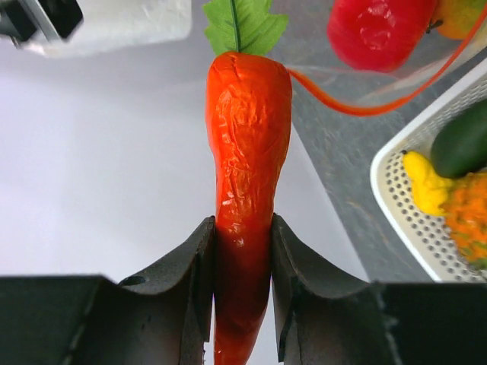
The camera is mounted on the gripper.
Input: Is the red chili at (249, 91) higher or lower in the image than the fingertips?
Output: higher
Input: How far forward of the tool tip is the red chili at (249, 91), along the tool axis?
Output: 2.3 centimeters
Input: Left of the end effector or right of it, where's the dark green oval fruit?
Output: right
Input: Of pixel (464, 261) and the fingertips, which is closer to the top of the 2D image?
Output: the fingertips
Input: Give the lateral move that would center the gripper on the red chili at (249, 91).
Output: right 0.2 centimeters
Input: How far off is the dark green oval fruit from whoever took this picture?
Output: 31.8 centimeters
